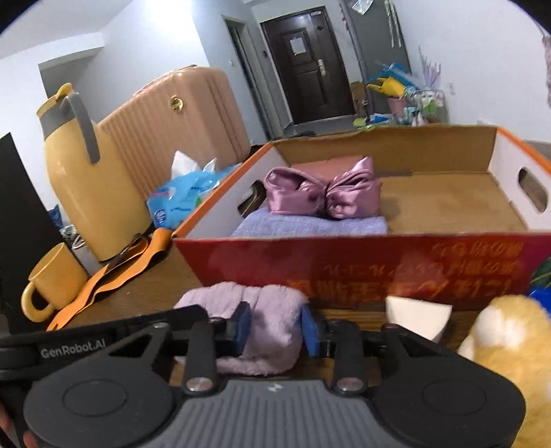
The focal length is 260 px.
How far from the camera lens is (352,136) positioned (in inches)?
11.82

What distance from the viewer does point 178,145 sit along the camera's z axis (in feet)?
1.31

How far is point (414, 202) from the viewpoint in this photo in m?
0.25

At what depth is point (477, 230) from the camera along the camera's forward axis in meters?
0.19

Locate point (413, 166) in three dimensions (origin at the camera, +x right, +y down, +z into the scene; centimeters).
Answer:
(18.0, -10.9, 29.2)

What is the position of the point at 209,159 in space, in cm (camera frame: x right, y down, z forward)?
(-11.5, -15.2, 40.7)

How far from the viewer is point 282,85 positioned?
385.0cm

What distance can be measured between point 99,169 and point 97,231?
4.01 inches

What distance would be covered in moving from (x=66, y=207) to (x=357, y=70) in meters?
4.46

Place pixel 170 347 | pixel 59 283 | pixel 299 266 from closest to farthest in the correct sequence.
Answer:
pixel 170 347
pixel 299 266
pixel 59 283

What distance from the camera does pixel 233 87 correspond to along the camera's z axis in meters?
2.51

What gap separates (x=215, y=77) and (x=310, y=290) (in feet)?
1.40

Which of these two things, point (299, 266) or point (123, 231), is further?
point (123, 231)

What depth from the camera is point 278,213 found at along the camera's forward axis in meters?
0.23

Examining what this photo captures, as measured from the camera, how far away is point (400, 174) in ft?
0.99

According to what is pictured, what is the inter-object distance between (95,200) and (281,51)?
14.921 feet

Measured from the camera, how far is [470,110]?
0.96 meters

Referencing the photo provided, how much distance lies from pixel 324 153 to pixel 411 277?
24.0 centimetres

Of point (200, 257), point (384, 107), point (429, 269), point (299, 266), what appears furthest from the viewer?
point (384, 107)

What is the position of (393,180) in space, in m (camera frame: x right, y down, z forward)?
(0.150, -0.089, 0.299)

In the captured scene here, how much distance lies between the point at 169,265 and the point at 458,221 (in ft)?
1.09

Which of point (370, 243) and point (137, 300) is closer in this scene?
point (370, 243)

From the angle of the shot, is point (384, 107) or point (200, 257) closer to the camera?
point (200, 257)
